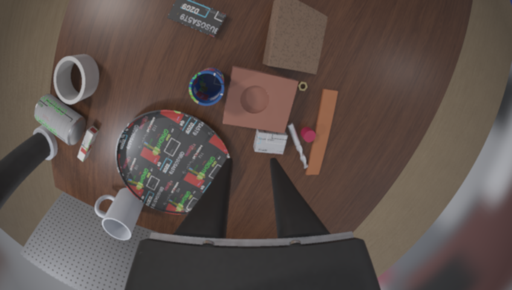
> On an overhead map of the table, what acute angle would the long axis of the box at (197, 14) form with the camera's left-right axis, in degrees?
28
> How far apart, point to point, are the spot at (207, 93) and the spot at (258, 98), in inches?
3.5
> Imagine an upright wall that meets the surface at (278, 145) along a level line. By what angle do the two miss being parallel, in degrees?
90
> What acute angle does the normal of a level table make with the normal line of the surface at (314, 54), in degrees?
29
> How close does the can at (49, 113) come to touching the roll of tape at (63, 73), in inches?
0.9
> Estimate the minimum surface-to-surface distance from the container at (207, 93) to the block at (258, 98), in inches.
0.4
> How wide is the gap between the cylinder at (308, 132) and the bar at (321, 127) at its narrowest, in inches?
0.3
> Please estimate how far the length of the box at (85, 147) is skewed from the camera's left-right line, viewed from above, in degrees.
46
